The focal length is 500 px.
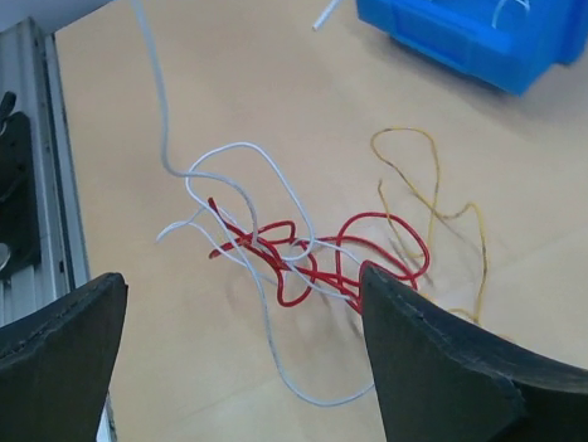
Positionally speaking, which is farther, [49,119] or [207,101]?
[49,119]

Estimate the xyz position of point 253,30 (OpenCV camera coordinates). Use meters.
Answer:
(-0.039, -0.181, 0.470)

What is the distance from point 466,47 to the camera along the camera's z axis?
0.332 meters

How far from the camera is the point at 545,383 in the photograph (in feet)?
0.219

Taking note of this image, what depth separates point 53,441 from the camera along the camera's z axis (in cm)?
9.4

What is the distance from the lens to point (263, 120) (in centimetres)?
40.7

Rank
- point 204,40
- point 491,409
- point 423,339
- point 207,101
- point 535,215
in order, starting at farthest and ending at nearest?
point 204,40 → point 207,101 → point 535,215 → point 423,339 → point 491,409

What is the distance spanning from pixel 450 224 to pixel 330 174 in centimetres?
9.1

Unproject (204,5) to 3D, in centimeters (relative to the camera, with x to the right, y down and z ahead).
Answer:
(-9.4, -22.6, 51.2)

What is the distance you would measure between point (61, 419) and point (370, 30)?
40.4 centimetres

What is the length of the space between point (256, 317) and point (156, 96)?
0.820ft

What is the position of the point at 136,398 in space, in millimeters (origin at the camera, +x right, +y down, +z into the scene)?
(-102, 115, 315)

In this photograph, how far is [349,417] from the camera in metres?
0.278

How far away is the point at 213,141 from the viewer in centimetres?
41.1

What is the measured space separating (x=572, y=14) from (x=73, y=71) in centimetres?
45.7

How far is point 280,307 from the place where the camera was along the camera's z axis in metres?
0.321

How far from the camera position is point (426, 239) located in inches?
12.60

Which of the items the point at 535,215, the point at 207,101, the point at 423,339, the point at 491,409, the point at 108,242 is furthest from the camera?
the point at 207,101

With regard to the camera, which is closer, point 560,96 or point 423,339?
point 423,339

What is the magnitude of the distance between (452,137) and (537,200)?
71mm

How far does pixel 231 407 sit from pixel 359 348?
3.33 inches

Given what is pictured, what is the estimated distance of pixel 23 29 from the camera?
0.576m

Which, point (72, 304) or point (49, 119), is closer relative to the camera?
point (72, 304)
